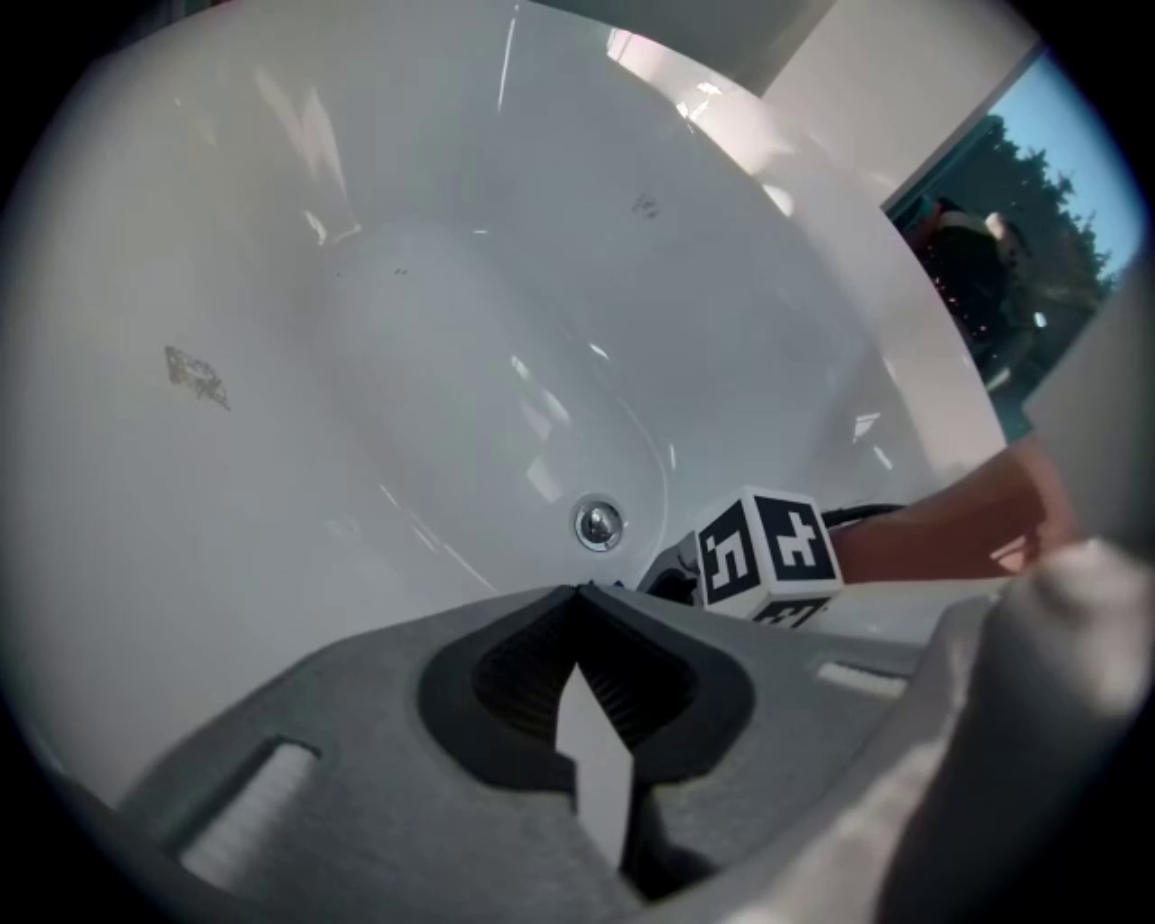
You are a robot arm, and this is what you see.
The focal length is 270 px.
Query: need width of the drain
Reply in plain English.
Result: The breadth of the drain is about 69 millimeters.
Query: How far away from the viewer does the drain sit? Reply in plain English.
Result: The range from the camera to the drain is 369 millimeters.
